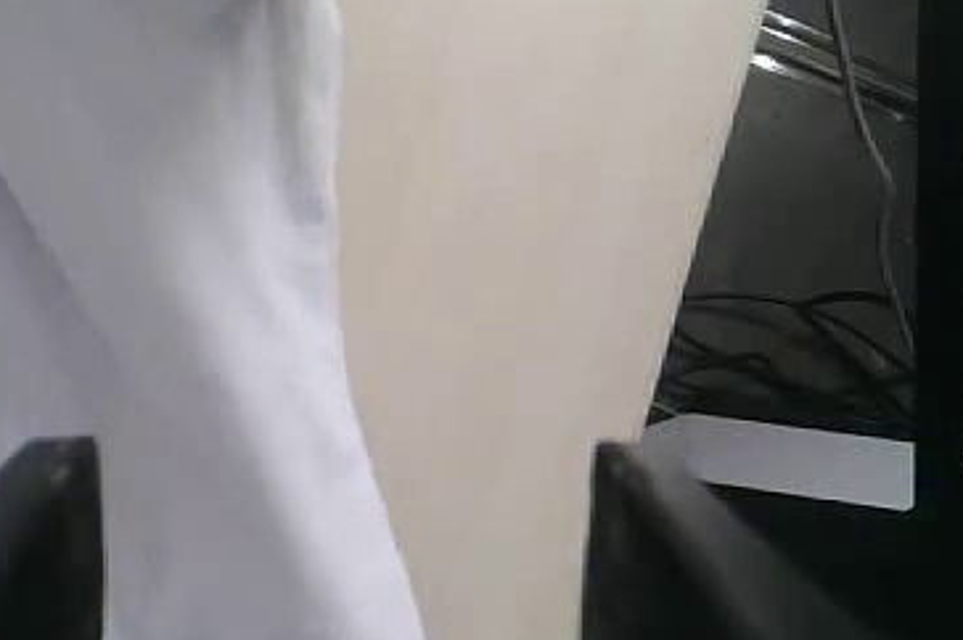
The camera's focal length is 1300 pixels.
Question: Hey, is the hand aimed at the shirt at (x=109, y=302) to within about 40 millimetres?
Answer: No.

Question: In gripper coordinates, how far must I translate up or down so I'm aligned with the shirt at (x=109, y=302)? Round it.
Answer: The up/down offset of the shirt at (x=109, y=302) from the tool axis, in the gripper frame, is 5 centimetres down.

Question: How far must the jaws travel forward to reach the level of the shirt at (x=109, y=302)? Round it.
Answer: In the gripper's forward direction, the gap from the tips to the shirt at (x=109, y=302) measures 16 centimetres.

